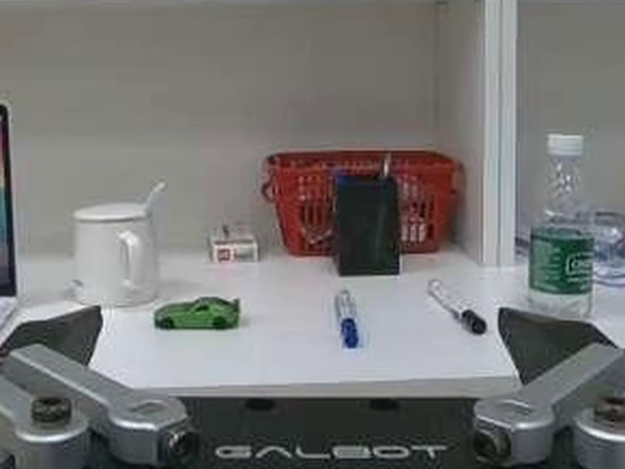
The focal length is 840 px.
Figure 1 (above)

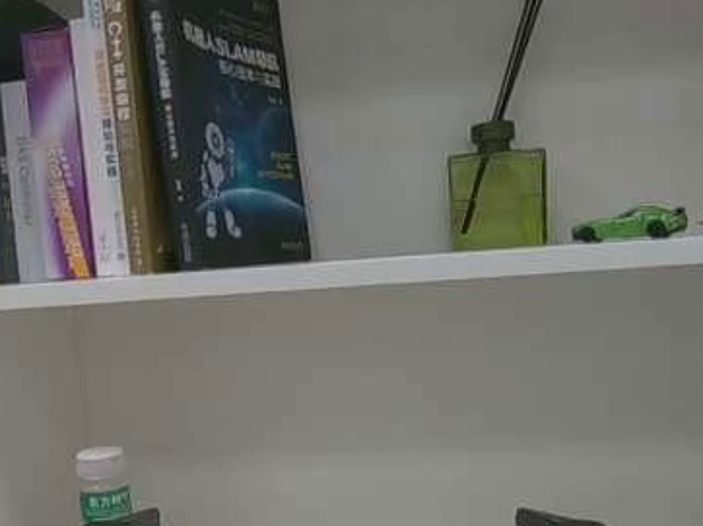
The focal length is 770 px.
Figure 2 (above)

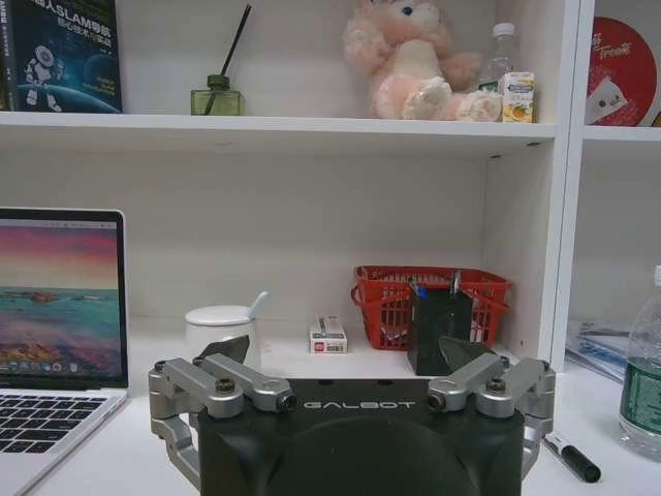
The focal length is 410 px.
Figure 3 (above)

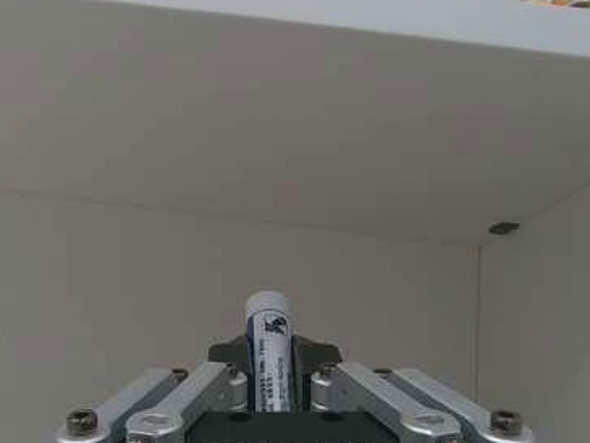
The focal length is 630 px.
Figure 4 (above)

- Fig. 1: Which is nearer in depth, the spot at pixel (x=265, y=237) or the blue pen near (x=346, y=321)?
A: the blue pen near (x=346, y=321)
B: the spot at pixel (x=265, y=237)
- A
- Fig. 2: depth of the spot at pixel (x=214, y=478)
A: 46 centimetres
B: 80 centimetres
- B
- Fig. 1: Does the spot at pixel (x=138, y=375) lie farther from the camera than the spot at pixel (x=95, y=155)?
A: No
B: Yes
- A
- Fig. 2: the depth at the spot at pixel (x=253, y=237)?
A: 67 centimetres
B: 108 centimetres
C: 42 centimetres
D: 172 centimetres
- A
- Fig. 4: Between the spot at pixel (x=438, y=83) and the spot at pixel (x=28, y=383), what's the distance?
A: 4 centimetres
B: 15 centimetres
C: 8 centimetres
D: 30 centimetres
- D
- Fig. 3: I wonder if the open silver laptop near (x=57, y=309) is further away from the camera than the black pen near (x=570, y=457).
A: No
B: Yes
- B
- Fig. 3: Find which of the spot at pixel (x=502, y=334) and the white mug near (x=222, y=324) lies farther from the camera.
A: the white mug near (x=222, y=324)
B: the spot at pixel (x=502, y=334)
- B
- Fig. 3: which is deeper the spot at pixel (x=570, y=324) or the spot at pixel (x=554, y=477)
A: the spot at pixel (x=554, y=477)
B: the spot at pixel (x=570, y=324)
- B
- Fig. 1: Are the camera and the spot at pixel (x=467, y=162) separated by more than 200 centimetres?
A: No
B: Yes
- A
